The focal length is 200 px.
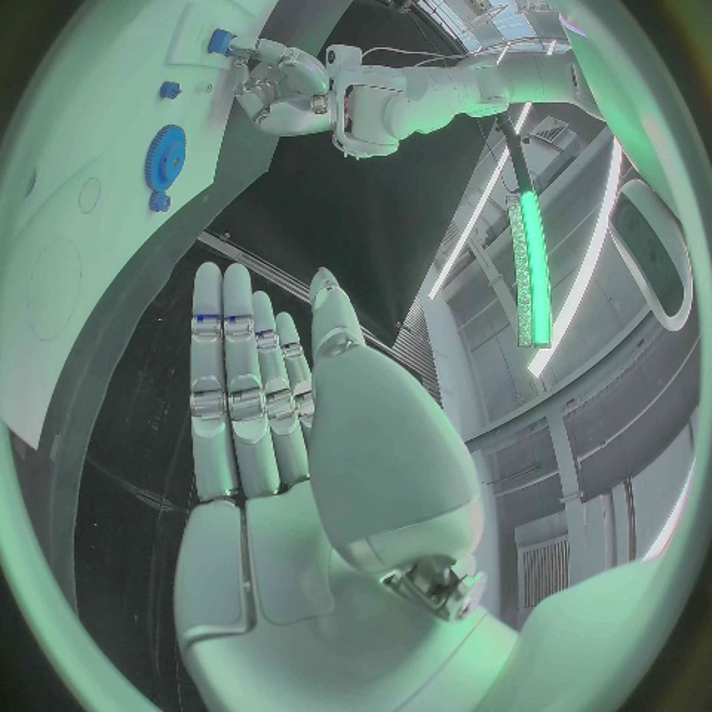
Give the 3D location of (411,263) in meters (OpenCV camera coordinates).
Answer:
(0.350, -0.409, 1.036)

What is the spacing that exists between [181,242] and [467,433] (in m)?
2.579

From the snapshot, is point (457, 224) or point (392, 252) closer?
point (392, 252)

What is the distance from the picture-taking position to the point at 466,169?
2.585ft

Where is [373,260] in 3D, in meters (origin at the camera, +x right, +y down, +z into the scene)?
(0.129, -0.401, 1.007)

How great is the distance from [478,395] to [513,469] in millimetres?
993

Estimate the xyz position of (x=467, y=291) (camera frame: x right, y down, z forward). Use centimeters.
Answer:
(195.6, -83.5, 287.4)

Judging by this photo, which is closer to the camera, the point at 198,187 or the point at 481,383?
the point at 198,187

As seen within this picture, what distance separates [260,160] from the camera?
43.9cm

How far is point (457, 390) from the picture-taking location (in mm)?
2128

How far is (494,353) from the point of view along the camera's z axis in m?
2.403

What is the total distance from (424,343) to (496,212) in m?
2.472

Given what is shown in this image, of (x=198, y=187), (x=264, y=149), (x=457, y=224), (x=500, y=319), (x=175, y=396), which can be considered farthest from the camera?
(x=457, y=224)

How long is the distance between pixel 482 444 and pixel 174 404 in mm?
2773

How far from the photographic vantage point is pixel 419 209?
34.75 inches

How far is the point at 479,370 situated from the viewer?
2.595m

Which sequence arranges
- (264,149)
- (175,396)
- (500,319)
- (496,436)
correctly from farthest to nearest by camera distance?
(500,319), (496,436), (175,396), (264,149)

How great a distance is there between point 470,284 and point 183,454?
143.61 inches

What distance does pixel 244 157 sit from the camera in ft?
1.083

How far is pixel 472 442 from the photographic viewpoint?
2.094 metres

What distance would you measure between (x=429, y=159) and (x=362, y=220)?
43.1 centimetres

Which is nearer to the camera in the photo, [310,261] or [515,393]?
[310,261]

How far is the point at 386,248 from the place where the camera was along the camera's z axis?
3.205 feet
